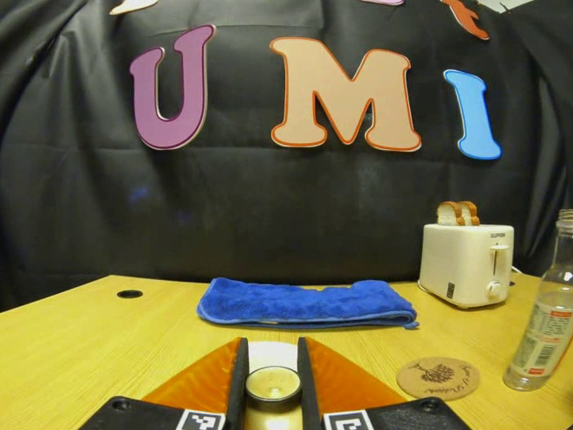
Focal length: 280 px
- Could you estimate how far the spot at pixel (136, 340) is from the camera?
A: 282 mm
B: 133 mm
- A
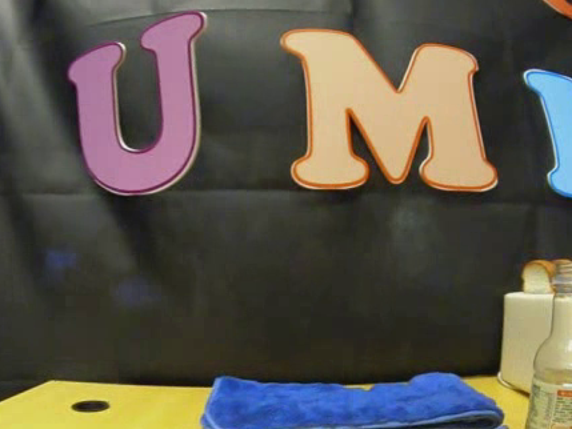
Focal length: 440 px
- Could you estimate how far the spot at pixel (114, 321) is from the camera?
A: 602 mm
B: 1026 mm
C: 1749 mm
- A
